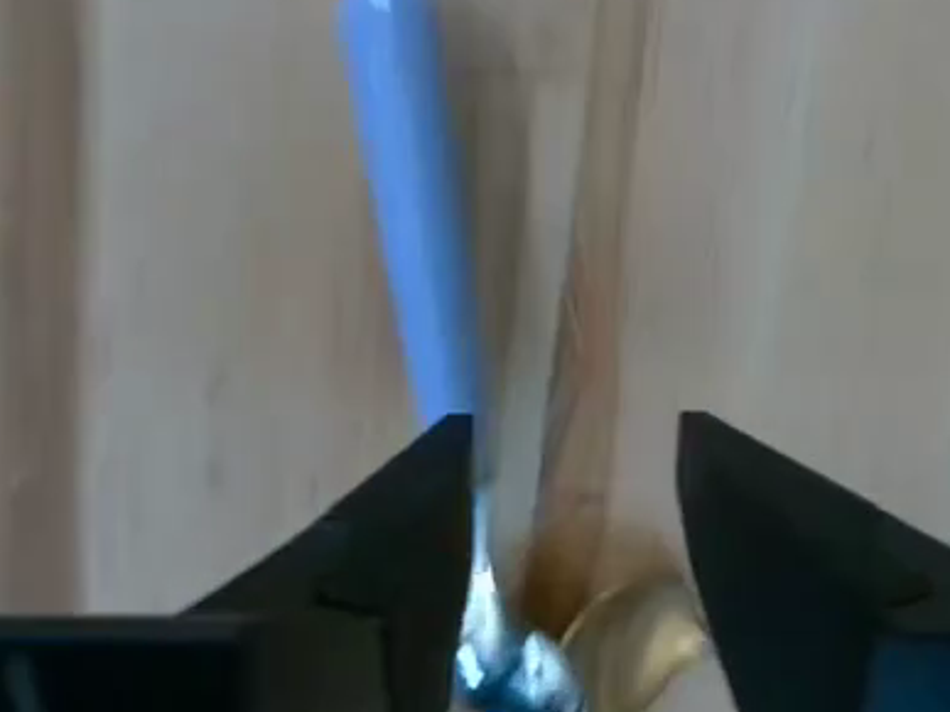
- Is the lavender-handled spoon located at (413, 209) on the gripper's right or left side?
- left
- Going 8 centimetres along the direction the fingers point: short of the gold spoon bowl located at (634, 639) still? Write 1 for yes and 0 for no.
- 0
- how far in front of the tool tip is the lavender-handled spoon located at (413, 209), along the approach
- approximately 3.2 centimetres
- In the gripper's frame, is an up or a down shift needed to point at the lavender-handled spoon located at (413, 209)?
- up
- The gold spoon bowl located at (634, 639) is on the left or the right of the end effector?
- right
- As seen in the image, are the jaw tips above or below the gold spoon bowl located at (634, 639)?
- above
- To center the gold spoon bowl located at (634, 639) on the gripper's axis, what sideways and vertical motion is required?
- right 1.6 centimetres / down 6.8 centimetres
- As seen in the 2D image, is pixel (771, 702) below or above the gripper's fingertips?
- below
